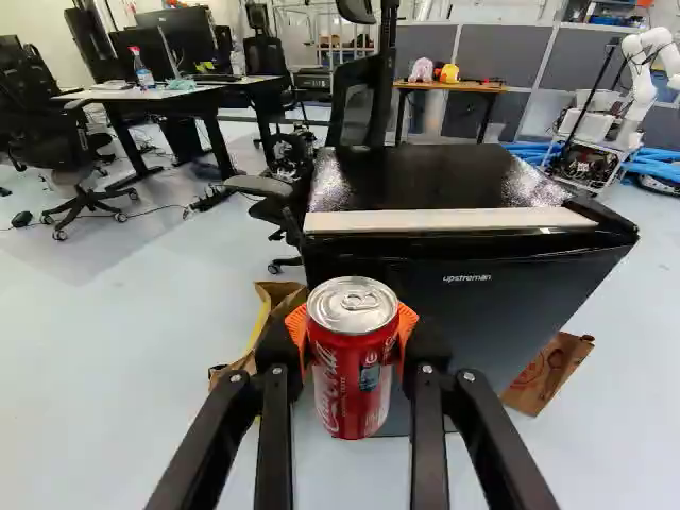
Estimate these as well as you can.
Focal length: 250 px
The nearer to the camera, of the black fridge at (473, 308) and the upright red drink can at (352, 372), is the upright red drink can.
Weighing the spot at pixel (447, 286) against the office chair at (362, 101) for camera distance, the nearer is the spot at pixel (447, 286).
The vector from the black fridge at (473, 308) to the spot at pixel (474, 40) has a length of 326.6 cm.
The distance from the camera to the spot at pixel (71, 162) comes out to 163.8 cm.
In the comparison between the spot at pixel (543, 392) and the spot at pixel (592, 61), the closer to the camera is the spot at pixel (543, 392).
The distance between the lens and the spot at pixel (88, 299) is 130.7 cm.
